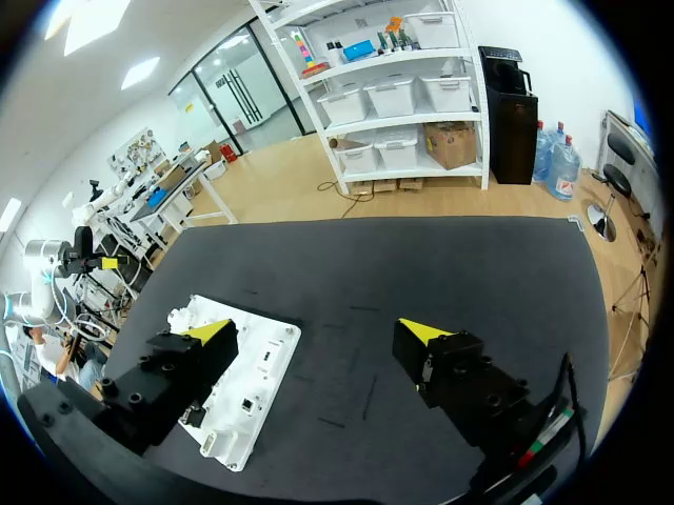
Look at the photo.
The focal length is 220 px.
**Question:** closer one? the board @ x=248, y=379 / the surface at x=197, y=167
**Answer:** the board @ x=248, y=379

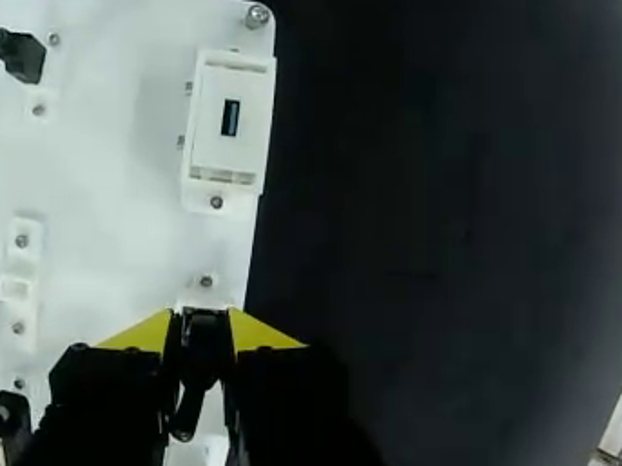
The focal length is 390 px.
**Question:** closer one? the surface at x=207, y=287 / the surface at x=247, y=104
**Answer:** the surface at x=247, y=104

